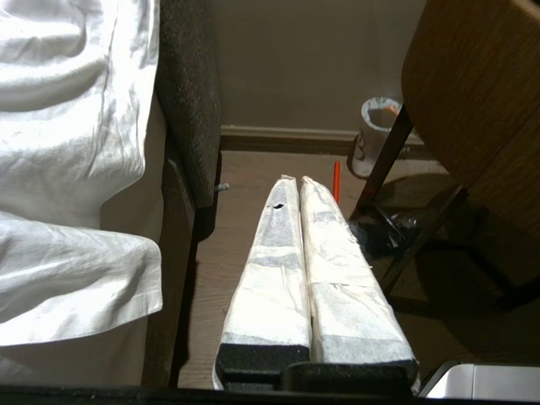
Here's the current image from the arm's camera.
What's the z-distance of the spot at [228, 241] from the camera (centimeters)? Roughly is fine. About 81 cm.
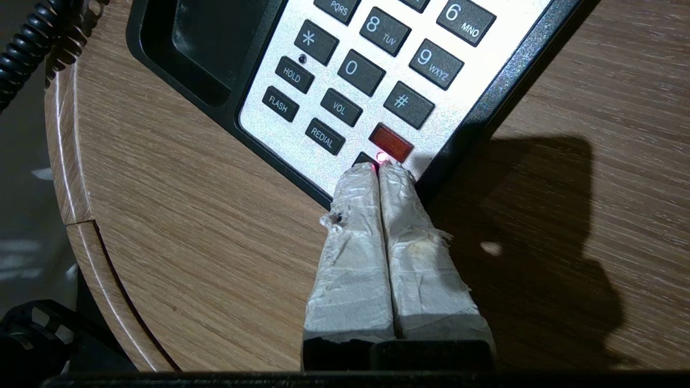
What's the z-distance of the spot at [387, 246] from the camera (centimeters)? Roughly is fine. About 9 cm.
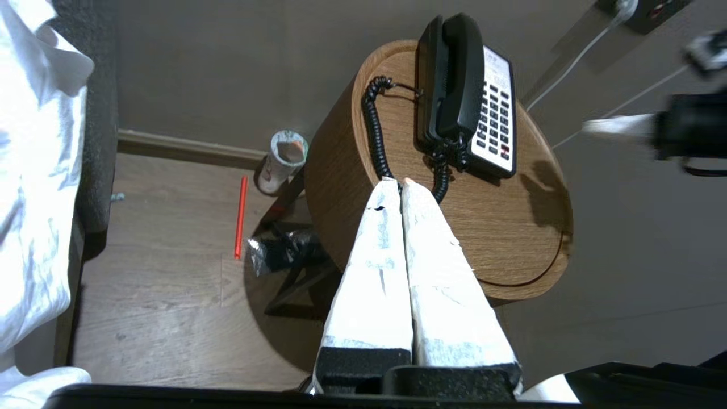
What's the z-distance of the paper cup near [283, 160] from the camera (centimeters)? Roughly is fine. About 86 cm.
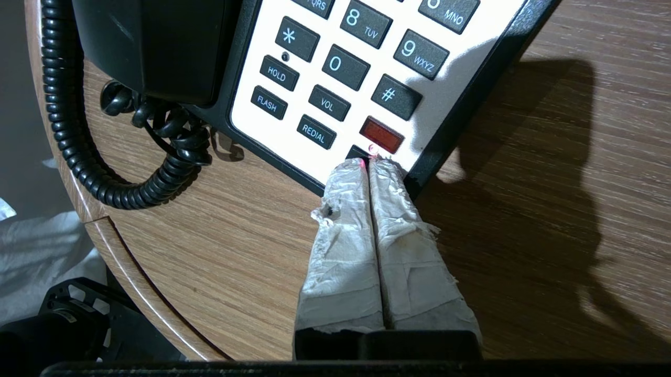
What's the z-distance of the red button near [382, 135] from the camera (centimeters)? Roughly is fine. About 11 cm.
